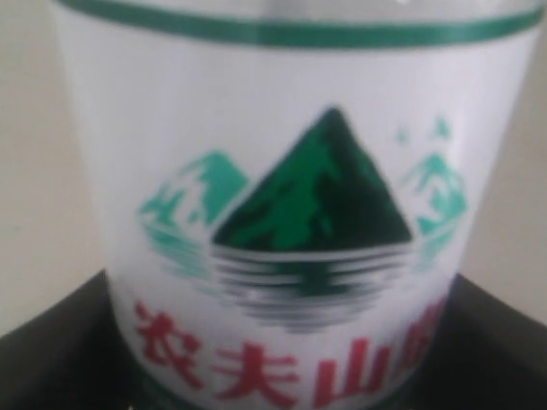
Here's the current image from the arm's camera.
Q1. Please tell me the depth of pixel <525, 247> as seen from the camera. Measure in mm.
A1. Around 338 mm.

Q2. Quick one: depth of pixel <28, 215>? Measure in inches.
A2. Around 13.5 in.

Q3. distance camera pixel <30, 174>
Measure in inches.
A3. Around 13.7 in.

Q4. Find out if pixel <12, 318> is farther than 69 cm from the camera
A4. No.

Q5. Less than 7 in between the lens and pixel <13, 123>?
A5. No.

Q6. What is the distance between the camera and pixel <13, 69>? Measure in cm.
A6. Around 36.3 cm.

